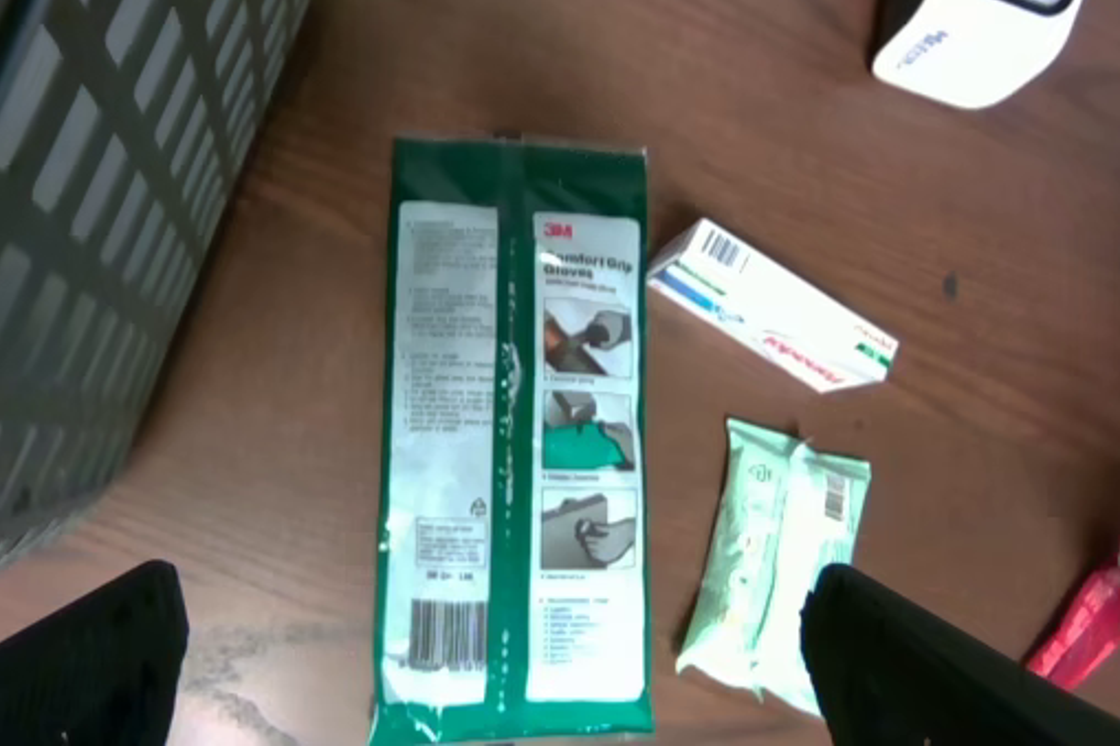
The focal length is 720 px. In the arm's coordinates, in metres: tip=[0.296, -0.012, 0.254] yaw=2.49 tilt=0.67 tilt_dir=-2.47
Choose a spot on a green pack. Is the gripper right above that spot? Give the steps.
Green pack: pixel (518, 439)
Spot straight below the gripper: (382, 517)
Gap right in the image ~ 0.065 m
Gap up in the image ~ 0.038 m
Image right, in the arm's axes = (cos(yaw), sin(yaw)) = (cos(2.49), sin(2.49)) = (-0.795, 0.606)
Image up, in the arm's axes = (-sin(yaw), cos(yaw)) = (-0.606, -0.795)
Move = gap right * image right + gap up * image up = 0.065 * (-0.795, 0.606) + 0.038 * (-0.606, -0.795) = (-0.075, 0.009) m
Goal = tip + move = (0.296, -0.012) + (-0.075, 0.009) = (0.221, -0.003) m
Length of the move = sqrt((-0.075)**2 + 0.009**2) = 0.076 m
Lined up (within 0.02 m)? 0.076 >= 0.02, so no
